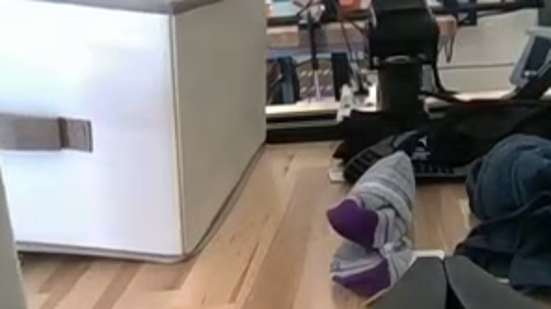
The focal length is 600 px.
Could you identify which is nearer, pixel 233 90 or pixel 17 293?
pixel 17 293

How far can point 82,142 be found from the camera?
487 mm

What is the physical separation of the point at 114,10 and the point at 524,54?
7.683 ft

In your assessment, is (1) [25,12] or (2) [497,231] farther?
(1) [25,12]

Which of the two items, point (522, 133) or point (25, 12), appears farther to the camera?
point (522, 133)

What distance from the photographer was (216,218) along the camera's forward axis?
0.577 metres

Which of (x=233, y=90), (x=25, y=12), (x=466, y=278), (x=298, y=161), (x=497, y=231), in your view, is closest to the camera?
(x=466, y=278)

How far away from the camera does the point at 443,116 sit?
723mm

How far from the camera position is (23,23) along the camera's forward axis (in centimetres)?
46.3

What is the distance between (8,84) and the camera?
48.3 cm

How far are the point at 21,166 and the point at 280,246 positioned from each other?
0.677 feet

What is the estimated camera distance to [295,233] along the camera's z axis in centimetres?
52.9

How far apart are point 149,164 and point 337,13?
144.1 centimetres

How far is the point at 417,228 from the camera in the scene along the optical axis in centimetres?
50.7

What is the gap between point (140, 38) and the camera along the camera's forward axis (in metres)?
0.448

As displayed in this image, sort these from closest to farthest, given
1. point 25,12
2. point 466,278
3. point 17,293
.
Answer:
1. point 466,278
2. point 17,293
3. point 25,12

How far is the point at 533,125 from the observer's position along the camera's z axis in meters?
0.627

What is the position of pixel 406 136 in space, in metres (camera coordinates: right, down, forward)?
(0.140, -0.019, 0.630)

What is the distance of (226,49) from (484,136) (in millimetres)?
284

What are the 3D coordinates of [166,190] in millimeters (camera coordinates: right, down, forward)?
(-81, 29, 488)

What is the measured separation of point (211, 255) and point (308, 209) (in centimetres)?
10.6

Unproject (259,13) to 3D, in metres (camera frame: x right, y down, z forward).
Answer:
(-0.013, -0.150, 0.671)

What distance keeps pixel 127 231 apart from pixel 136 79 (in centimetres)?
12.6
